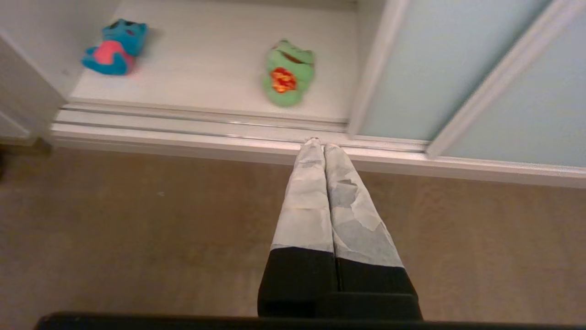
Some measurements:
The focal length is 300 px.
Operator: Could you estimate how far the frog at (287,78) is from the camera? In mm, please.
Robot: approximately 720 millimetres
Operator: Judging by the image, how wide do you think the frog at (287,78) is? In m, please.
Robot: approximately 0.117 metres
